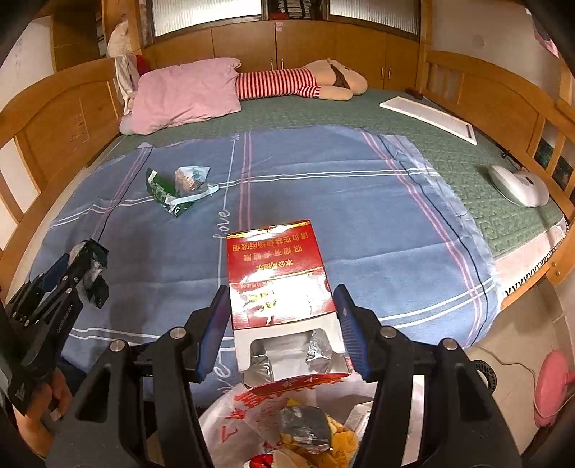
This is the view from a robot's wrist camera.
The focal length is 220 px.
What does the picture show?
A black gripper reaches over a bed with a blue quilt, with various items lying on and around it.
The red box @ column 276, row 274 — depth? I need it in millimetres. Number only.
120
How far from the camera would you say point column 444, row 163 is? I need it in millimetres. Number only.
493
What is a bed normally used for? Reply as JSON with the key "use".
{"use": "sleeping or resting"}
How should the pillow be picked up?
Pinch a soft edge and lift.
